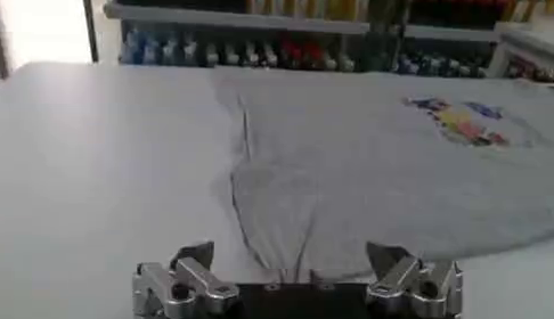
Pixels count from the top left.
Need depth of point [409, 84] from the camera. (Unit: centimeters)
Point [409, 84] sits 59.6 cm from the camera.
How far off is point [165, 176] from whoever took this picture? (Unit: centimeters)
The distance between the lens and point [165, 176] is 32.7 cm.
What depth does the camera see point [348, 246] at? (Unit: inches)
Seen from the camera, point [348, 246] lies at a depth of 10.7 in.
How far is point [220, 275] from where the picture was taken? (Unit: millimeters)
The depth of point [220, 275] is 241 mm.
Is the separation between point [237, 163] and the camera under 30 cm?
no
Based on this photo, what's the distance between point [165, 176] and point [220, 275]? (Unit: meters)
The distance from point [165, 176] to point [220, 275] is 0.121 m.
